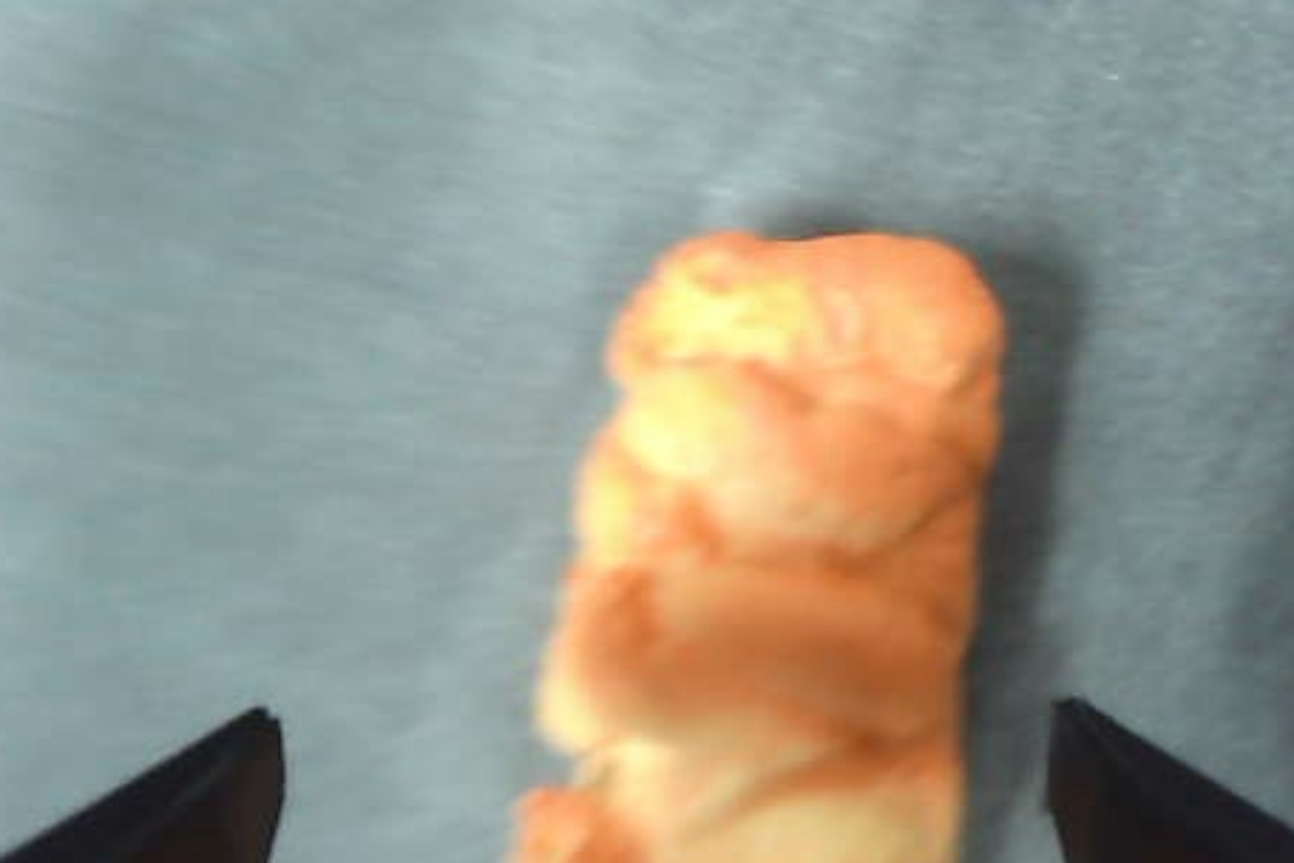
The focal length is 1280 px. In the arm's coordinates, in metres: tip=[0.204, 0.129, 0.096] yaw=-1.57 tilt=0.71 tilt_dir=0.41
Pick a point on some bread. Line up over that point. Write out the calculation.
Bread: pixel (767, 628)
Spot straight below the gripper: (771, 757)
Gap right in the picture ~ -0.001 m
Gap up in the picture ~ 0.016 m
Picture right, in the arm's axes = (cos(yaw), sin(yaw)) = (cos(-1.57), sin(-1.57)) = (0.001, -1.000)
Picture up, in the arm's axes = (-sin(yaw), cos(yaw)) = (1.000, 0.001)
Move = gap right * picture right + gap up * picture up = -0.001 * (0.001, -1.000) + 0.016 * (1.000, 0.001) = (0.016, 0.001) m
Target = tip + move = (0.204, 0.129) + (0.016, 0.001) = (0.220, 0.130) m
Distance to move = sqrt(0.016**2 + 0.001**2) = 0.016 m
Already lined up (within 0.02 m)? 0.016 < 0.02, so yes
